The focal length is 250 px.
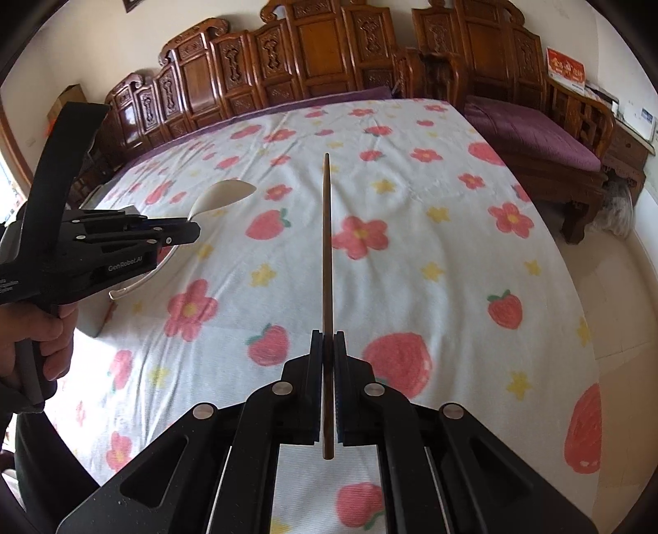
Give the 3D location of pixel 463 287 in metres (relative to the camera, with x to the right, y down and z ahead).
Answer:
(0.110, 0.008, 0.184)

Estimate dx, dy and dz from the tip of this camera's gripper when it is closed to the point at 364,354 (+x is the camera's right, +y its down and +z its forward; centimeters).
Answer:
(2.5, 1.7, 4.1)

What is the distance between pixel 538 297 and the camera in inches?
6.35

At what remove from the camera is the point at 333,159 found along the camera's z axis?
0.334 metres

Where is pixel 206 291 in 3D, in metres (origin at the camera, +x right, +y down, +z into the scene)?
(-0.121, 0.014, 0.232)

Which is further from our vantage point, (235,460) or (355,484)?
(355,484)

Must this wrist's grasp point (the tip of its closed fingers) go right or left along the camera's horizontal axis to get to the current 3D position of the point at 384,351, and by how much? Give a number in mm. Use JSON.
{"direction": "right", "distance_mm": 39}

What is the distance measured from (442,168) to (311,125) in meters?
0.291

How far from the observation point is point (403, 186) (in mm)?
272

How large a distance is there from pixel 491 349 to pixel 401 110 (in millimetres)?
498

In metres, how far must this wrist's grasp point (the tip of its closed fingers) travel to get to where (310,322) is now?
0.065

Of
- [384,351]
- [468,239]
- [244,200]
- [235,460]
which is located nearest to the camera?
[235,460]

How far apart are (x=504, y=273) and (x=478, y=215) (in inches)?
2.95

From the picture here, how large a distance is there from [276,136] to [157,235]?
38.2 centimetres

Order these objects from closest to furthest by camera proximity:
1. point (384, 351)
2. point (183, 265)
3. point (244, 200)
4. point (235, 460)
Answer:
point (235, 460) → point (384, 351) → point (183, 265) → point (244, 200)

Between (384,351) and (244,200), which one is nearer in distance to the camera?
(384,351)

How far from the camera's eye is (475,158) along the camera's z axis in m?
0.291

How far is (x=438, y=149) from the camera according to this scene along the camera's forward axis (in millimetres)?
316

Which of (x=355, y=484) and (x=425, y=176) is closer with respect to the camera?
(x=355, y=484)

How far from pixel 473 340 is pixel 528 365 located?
0.052m

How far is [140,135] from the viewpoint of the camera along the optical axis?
1.191 meters

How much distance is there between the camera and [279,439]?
0.198 feet

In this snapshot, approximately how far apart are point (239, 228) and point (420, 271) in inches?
7.94

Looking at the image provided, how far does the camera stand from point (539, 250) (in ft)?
0.611

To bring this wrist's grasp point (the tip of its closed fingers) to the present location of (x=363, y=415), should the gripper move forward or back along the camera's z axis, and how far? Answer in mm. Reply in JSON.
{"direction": "back", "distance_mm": 62}

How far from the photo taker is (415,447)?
0.049 m

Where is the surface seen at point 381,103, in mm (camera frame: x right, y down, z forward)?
(126, -405, 480)
